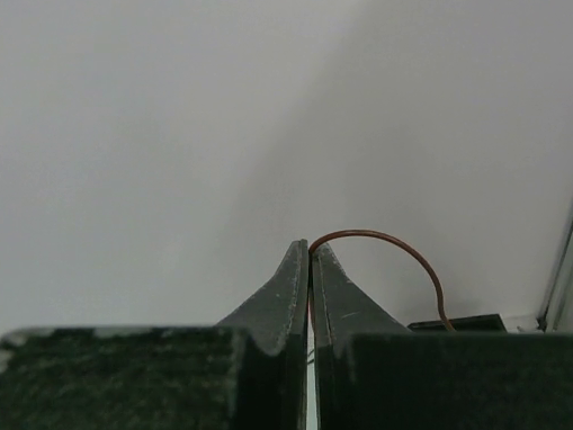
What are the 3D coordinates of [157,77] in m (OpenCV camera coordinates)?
(-0.149, -0.160, 0.513)

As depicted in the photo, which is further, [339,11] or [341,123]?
[341,123]

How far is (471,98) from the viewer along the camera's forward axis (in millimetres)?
520

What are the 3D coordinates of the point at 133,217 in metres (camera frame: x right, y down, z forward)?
(-0.218, 0.004, 0.644)

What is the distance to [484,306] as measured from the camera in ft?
2.49

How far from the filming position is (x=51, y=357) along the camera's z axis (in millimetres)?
35

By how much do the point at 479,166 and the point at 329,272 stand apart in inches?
21.13

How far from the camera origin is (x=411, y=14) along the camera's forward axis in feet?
1.52

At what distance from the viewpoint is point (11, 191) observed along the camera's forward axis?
62.0 centimetres

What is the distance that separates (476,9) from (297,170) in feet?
0.93

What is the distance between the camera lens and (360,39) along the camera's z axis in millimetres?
481

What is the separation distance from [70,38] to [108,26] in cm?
4.7

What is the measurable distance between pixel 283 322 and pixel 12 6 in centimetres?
54.0

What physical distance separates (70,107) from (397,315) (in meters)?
0.60

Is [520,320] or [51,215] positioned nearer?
[51,215]

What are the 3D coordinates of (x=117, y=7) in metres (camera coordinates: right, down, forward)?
(-0.179, -0.220, 0.468)

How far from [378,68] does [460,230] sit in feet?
0.95

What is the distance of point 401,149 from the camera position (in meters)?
0.56

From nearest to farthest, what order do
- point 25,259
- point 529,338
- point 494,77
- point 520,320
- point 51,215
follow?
point 529,338 < point 494,77 < point 51,215 < point 25,259 < point 520,320

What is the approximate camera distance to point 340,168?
0.58 m

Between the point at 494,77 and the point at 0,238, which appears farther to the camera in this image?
the point at 0,238

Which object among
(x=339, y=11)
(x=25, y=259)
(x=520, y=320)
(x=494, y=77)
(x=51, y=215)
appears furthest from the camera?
(x=520, y=320)

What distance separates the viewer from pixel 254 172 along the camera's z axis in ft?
1.94
